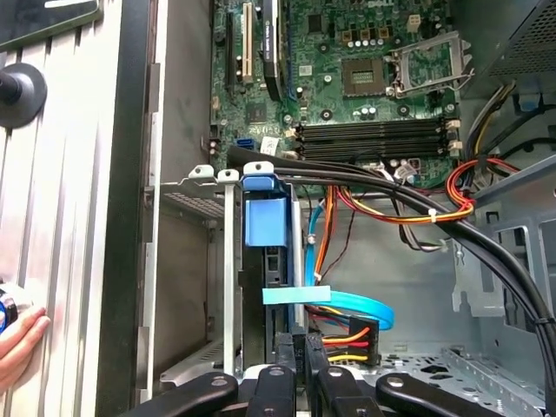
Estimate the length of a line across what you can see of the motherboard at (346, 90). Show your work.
Real size ≈ 24.7 cm
Edge pixels: (212, 84), (456, 95)
Apparent size = sqrt((456 - 212)^2 + (95 - 84)^2) = 244 px
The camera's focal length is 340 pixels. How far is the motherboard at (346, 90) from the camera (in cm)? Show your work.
Distance = focal length * real size / apparent size = 340 * 24.7 / 244 = 34.4 cm
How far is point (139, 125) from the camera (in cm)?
19.4
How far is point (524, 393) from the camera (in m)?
0.204
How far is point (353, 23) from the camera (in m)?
0.356
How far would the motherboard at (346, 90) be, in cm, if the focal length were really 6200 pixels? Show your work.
Distance = focal length * real size / apparent size = 6200 * 24.7 / 244 = 627.6 cm
